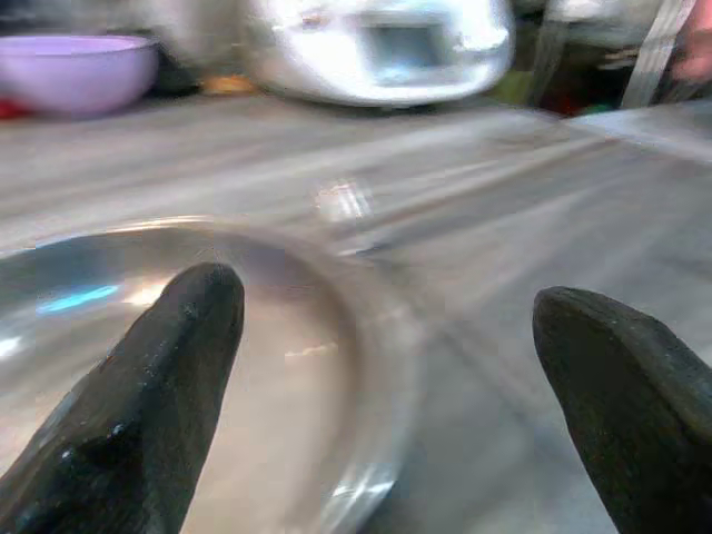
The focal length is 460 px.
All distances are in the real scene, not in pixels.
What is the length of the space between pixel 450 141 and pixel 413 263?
291 millimetres

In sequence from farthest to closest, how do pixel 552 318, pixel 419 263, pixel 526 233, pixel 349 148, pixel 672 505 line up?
pixel 349 148 → pixel 526 233 → pixel 419 263 → pixel 552 318 → pixel 672 505

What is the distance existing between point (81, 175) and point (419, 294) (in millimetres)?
310

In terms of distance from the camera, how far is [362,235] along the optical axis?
0.295 metres

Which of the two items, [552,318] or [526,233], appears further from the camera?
[526,233]

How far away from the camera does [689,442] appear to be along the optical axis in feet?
0.192

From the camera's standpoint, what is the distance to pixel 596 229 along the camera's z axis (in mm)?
323

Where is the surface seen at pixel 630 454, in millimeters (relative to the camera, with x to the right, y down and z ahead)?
(41, 29, 69)

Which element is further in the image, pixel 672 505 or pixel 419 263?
pixel 419 263

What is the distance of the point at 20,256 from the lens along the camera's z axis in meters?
0.186

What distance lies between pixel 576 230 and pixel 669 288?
0.255 ft

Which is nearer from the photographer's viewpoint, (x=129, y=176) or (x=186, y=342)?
(x=186, y=342)

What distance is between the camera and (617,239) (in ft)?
1.021

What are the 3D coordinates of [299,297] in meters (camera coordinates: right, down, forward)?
(-0.028, 0.015, 0.205)

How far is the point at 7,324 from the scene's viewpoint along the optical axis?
0.174m

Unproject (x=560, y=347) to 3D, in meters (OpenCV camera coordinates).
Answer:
(0.040, 0.017, 0.091)

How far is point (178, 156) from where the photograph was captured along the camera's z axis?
425mm

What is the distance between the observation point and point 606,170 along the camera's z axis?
451 millimetres

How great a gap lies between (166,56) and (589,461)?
0.646 m

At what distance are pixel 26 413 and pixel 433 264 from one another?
202 millimetres

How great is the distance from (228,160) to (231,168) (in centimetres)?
2.3

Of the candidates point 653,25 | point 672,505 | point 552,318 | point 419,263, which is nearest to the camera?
point 672,505

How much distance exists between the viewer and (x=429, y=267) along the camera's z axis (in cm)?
26.4
